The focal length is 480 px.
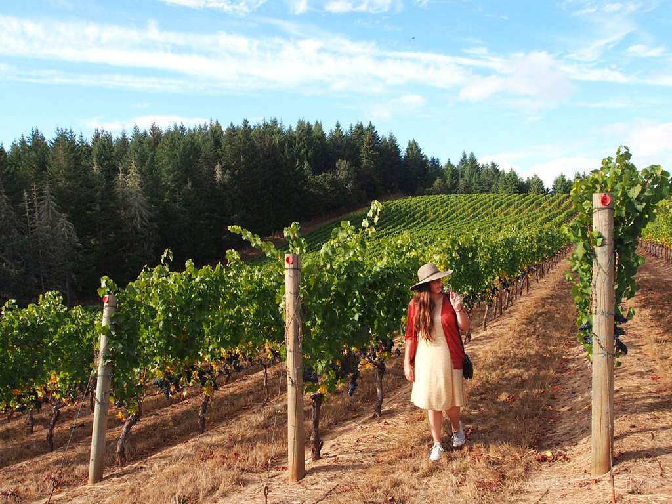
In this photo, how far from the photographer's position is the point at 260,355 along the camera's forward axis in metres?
12.0

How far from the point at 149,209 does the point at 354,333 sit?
40.0 meters

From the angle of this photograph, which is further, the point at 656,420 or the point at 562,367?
the point at 562,367

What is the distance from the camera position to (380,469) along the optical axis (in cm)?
439

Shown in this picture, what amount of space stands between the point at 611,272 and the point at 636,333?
276 inches

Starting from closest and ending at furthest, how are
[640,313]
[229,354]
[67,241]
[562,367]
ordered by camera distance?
[562,367]
[229,354]
[640,313]
[67,241]

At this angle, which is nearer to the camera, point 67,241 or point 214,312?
point 214,312

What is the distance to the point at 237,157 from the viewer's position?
5559 centimetres

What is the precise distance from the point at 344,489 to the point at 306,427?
2400mm

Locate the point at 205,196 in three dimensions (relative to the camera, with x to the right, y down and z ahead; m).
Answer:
(-13.41, -5.71, 49.75)

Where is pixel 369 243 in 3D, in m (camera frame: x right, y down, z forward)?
(0.56, -0.15, 8.13)

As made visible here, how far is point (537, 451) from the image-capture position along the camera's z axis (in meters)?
4.57

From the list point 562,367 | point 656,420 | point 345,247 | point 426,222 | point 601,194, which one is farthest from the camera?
point 426,222

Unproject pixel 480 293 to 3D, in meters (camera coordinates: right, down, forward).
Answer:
(4.02, 1.16, 13.42)

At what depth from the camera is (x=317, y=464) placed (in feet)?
15.8

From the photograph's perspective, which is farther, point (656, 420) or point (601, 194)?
point (656, 420)

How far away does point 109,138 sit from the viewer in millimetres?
60156

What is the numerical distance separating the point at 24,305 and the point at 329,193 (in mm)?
40573

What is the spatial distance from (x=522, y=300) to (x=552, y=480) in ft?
45.9

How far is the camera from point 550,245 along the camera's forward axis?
25.8 meters

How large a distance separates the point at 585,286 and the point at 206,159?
51.6 m

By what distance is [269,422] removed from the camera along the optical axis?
23.4 ft

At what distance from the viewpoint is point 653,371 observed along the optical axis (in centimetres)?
655
